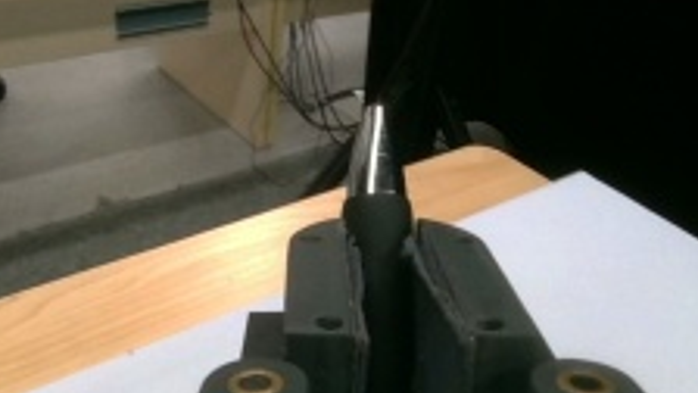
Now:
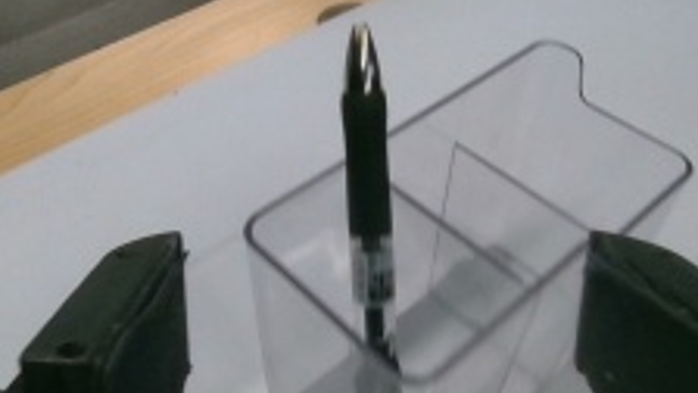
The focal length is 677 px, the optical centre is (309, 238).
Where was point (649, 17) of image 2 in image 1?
[623, 319]
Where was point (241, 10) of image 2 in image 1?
[221, 250]
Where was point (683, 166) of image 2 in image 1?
out of view
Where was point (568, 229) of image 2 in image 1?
out of view
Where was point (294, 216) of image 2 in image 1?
out of view
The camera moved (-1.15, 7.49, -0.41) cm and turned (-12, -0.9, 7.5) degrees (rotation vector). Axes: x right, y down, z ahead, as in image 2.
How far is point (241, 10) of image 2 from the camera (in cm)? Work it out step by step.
Same point in image 1: (221, 250)
Lens distortion: small
Without the rotation = (221, 250) rotated by (12, 0.9, -7.5) degrees = (223, 118)
Shift in y = 118 - 10 = 108 px
Pixels from centre = 118 - 238 = -120 px
Depth = (focal length · move down - pixels from centre · move ahead) / shift = (677 · 7.49 - (-120) · (-0.41)) / 108 = (5070.73 - 49.2) / 108 = 5021.53 / 108 = 46.5 cm
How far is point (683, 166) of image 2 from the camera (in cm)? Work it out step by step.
Same point in image 1: out of view, so can't triangulate
Depth by eye ≈ 20.3 cm
